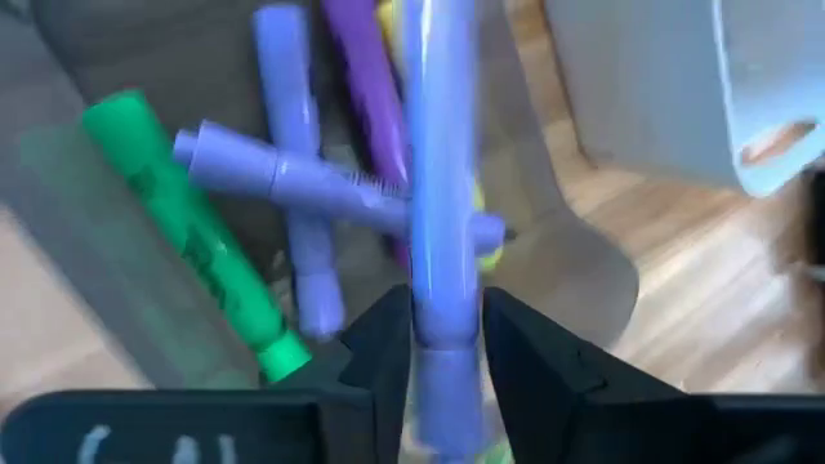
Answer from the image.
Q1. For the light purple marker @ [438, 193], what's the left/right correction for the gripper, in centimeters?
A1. 0.5cm left

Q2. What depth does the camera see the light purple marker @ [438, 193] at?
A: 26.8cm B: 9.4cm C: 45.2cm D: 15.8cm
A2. B

